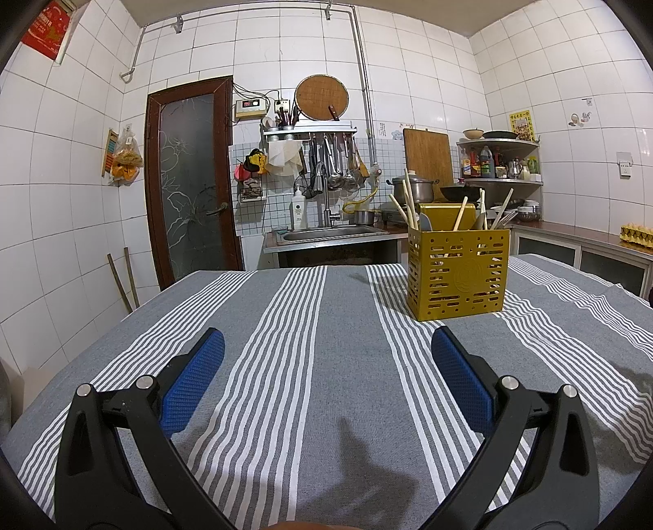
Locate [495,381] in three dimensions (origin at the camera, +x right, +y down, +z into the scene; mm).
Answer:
(55, 39, 61)

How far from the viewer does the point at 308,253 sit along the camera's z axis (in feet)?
3.728

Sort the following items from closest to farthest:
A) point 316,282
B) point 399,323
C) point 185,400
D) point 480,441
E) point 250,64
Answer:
point 185,400
point 480,441
point 399,323
point 316,282
point 250,64

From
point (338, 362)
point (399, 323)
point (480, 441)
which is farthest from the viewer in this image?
point (399, 323)

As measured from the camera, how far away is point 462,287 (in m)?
0.323

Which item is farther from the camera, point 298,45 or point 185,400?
point 298,45

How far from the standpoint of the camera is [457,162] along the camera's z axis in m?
1.778

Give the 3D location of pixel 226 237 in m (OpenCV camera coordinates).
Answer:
(-0.646, -0.149, 1.543)

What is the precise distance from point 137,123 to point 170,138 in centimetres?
33.6

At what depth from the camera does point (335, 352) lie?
280mm

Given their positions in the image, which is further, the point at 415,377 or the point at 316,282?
the point at 316,282

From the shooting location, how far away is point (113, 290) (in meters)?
1.161

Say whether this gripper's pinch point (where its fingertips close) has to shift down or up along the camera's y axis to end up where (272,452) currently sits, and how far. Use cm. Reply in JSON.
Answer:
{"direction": "down", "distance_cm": 11.0}

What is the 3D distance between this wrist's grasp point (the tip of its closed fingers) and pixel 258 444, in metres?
0.123

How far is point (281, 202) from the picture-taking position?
5.136 feet

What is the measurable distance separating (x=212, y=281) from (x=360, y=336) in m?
0.395

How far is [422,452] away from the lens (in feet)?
0.440

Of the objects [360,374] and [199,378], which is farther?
[360,374]

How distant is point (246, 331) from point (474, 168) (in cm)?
209.4

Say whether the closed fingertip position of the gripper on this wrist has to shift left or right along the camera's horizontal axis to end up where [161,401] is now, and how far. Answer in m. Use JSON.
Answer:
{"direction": "left", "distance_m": 0.047}

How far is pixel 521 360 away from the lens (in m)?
0.203

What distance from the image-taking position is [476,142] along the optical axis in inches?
62.61

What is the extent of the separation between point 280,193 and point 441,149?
1.288m

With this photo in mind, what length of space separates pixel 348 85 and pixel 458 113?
100.9cm

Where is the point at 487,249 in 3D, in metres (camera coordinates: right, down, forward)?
(0.230, -0.015, 0.308)

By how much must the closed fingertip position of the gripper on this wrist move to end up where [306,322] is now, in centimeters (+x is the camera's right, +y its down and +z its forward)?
(-2.8, 5.5, 22.6)

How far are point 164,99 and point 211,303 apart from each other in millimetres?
1710
